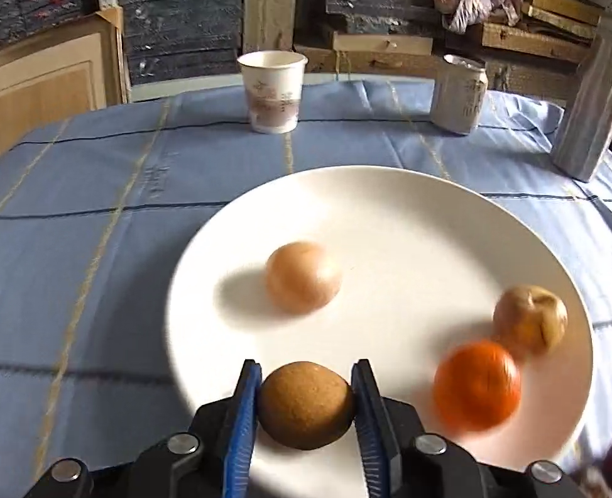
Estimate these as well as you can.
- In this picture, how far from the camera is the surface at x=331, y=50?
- 1148 mm
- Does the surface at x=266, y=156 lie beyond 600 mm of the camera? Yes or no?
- no
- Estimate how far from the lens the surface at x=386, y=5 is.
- 1066 mm
